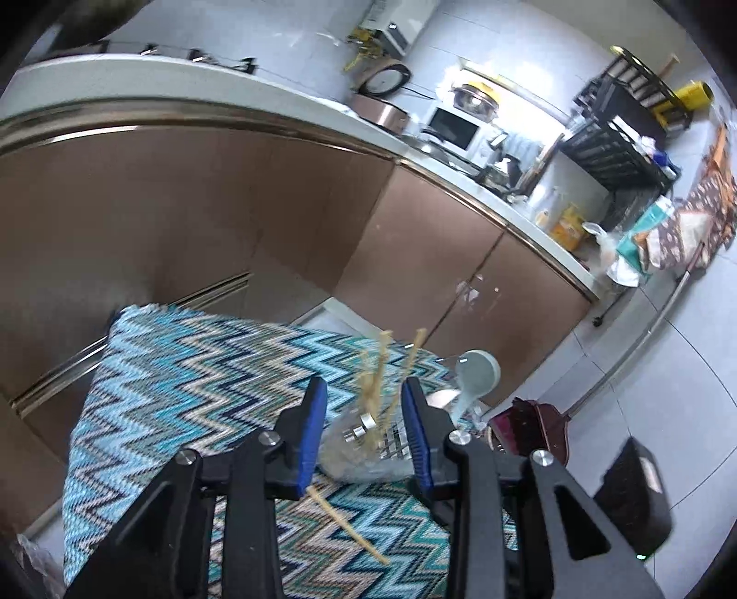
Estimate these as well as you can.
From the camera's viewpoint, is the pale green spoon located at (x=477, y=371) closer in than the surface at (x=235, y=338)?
yes
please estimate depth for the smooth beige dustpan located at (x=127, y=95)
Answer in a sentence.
I'd need a view that shows the smooth beige dustpan, and this one doesn't.
